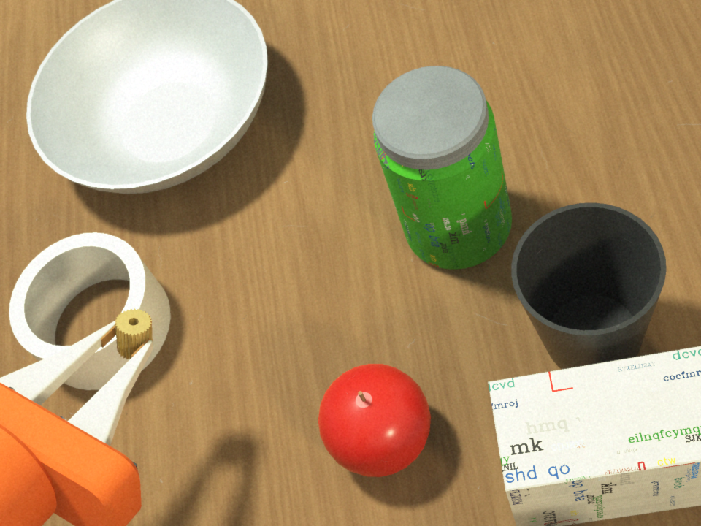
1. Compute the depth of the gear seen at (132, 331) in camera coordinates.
Somewhere near 645 mm.
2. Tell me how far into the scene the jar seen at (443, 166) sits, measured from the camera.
655 mm from the camera.
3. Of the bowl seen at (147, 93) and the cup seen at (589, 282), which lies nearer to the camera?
The cup is nearer the lens.
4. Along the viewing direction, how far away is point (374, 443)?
Depth: 652 mm.
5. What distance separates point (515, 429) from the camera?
It's 613 mm away.
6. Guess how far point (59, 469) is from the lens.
561 mm or so.
